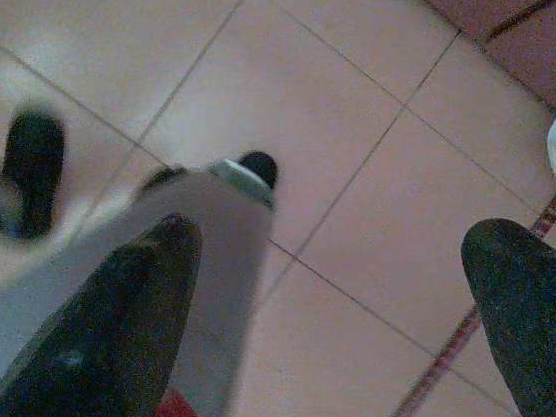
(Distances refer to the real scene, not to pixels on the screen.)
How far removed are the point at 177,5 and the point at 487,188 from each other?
546 mm

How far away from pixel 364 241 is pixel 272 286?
0.163 metres

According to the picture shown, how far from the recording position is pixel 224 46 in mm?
590

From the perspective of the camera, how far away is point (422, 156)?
2.013ft

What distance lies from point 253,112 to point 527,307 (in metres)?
0.560

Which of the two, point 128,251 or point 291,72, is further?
point 291,72

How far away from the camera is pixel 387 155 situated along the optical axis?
61.2 cm

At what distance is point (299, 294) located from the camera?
0.637 meters

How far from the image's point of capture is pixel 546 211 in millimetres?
618

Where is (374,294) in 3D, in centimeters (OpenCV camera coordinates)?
(15.5, 13.7, 63.4)

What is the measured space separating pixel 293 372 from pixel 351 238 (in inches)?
9.30

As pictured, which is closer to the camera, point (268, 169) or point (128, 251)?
point (128, 251)

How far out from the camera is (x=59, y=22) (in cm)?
57.5

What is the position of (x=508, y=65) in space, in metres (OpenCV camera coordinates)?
(0.348, -0.216, 0.587)

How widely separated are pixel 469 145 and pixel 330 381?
437mm

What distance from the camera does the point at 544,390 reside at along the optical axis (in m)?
0.067

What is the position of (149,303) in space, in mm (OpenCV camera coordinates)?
(-23, 17, 71)

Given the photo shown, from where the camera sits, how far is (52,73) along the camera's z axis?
22.90 inches

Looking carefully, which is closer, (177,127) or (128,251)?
(128,251)

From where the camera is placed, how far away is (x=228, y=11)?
58.5 centimetres

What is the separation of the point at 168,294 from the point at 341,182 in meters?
0.553
